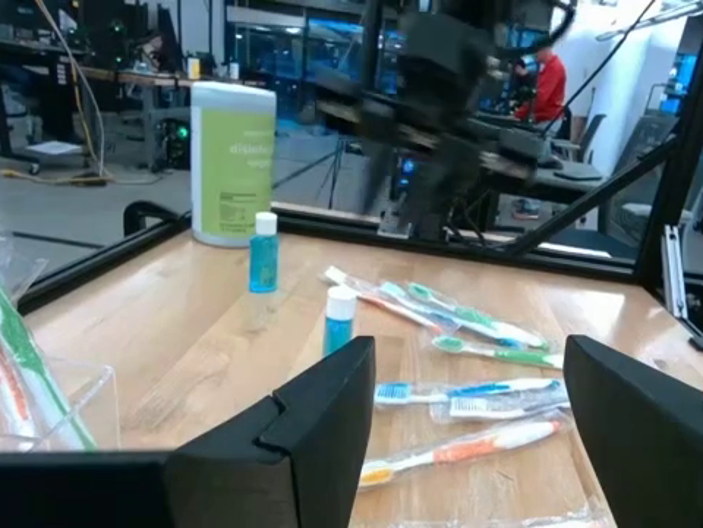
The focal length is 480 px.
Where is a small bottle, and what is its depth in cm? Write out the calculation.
Position in the image: (262, 285)
Edge pixels: (263, 213), (263, 292)
Size in the image = 292 - 213 = 79 px
Real size ~ 9.2 cm
Depth = focal length * real size / size in the image = 480 * 9.2 / 79 = 55.9 cm
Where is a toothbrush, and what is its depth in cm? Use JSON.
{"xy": [513, 437], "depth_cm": 36.6}
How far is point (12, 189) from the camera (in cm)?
321.0
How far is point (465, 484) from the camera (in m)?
0.319
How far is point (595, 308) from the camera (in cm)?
64.6
